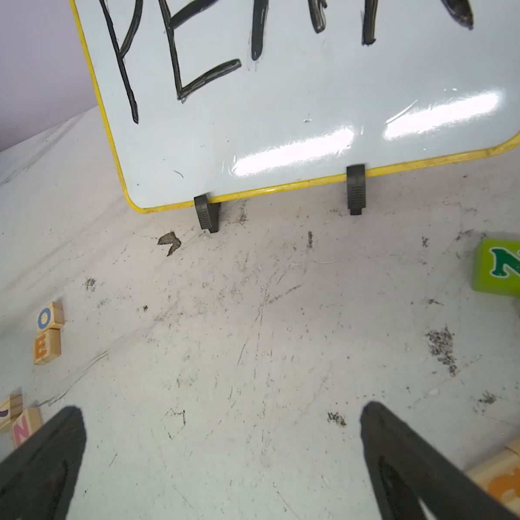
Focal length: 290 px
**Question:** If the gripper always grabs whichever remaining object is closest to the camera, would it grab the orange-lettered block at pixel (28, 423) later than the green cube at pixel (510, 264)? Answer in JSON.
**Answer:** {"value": "yes"}

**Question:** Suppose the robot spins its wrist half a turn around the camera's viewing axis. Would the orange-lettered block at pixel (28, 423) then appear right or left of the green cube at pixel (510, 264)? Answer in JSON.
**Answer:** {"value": "right"}

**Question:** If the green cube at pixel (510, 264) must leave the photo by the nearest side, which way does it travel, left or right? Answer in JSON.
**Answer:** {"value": "right"}

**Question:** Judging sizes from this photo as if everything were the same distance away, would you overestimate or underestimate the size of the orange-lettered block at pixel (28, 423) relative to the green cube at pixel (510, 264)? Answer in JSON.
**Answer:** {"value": "underestimate"}

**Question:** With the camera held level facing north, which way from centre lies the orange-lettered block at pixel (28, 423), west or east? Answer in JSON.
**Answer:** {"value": "west"}

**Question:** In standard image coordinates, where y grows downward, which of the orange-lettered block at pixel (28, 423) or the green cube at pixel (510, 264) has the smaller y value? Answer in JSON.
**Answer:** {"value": "the green cube"}

